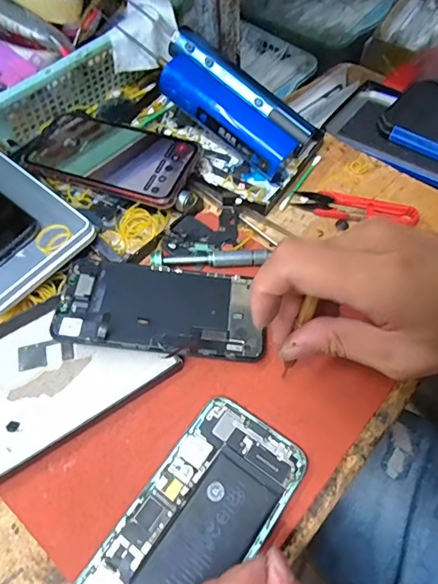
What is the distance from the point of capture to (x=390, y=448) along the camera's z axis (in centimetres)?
44.9

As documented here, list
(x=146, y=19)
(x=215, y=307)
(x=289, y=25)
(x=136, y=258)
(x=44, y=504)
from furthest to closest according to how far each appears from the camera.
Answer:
(x=289, y=25) → (x=146, y=19) → (x=136, y=258) → (x=215, y=307) → (x=44, y=504)

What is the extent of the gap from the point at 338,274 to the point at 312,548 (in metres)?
0.389

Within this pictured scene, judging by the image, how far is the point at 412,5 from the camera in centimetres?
66.0

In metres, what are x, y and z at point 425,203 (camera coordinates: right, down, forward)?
(0.176, -0.075, 0.382)

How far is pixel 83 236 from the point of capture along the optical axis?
0.355 metres

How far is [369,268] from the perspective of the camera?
195mm

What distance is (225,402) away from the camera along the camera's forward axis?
298 mm

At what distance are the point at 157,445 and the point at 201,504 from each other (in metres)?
0.048

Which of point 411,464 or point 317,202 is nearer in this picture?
point 317,202

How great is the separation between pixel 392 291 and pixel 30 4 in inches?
17.59

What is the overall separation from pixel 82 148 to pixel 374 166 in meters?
0.262

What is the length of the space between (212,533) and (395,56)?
0.618 metres

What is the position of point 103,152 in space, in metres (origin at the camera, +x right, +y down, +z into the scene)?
(-0.102, -0.123, 0.397)

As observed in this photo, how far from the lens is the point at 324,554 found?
1.511ft

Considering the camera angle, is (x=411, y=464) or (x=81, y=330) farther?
(x=411, y=464)

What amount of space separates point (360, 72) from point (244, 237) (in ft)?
1.190

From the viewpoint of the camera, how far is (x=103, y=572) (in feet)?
0.831

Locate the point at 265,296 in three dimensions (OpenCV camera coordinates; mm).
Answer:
(22, 2, 214)

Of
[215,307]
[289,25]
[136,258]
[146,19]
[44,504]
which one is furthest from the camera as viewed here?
[289,25]

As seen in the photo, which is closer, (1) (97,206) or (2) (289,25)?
(1) (97,206)

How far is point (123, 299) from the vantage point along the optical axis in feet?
1.060

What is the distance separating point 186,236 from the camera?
361 mm
